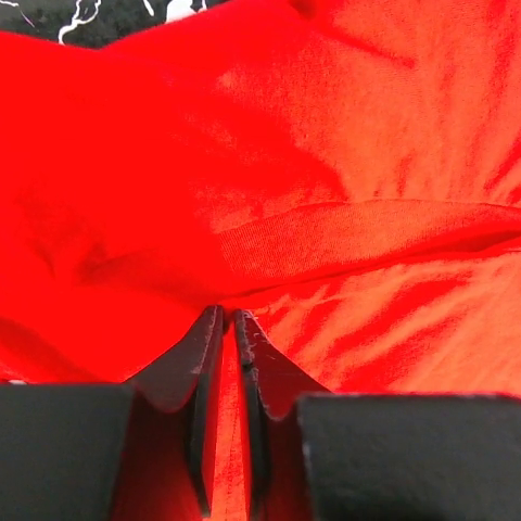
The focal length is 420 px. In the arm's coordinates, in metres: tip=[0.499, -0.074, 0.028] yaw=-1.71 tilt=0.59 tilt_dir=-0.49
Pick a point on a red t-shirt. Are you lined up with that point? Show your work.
Red t-shirt: pixel (373, 130)
Where the gripper would land: (223, 310)
Offset right in the picture ≈ 0.052 m
Offset up in the picture ≈ 0.064 m
Picture right, in the arm's axes = (cos(yaw), sin(yaw)) = (cos(-1.71), sin(-1.71)) = (-0.139, -0.990)
Picture up, in the arm's axes = (-sin(yaw), cos(yaw)) = (0.990, -0.139)
Move = offset right * picture right + offset up * picture up = 0.052 * (-0.139, -0.990) + 0.064 * (0.990, -0.139) = (0.056, -0.060) m
Target = tip + move = (0.499, -0.074) + (0.056, -0.060) = (0.555, -0.134) m
Distance to move = sqrt(0.056^2 + (-0.060)^2) = 0.082 m
Lined up (within 0.02 m)? 0.082 >= 0.02, so no
